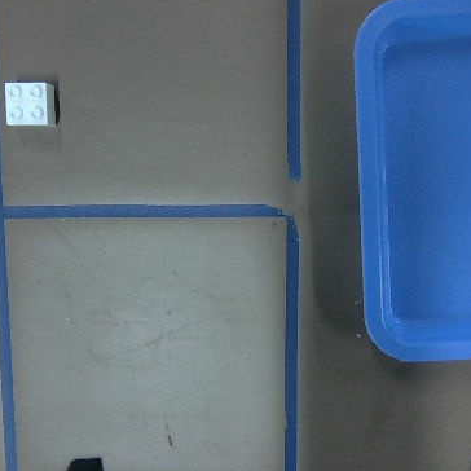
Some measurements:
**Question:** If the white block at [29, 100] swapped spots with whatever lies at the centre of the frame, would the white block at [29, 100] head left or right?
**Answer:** Right.

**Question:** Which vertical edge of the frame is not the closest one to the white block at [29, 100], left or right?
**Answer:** Right.

